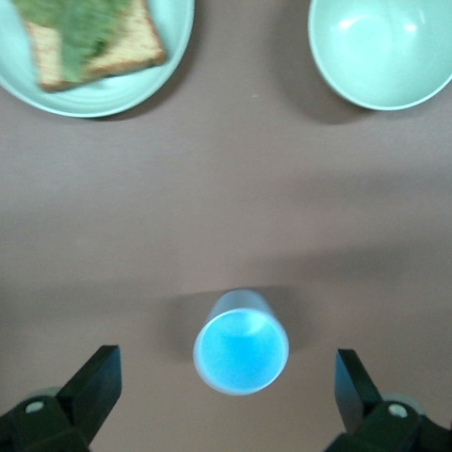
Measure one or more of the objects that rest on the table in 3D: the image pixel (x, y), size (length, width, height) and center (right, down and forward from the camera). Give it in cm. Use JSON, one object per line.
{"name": "blue plastic cup", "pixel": [241, 347], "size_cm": [7.9, 7.7, 8.1], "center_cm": [1.5, 10.2, 35.0]}

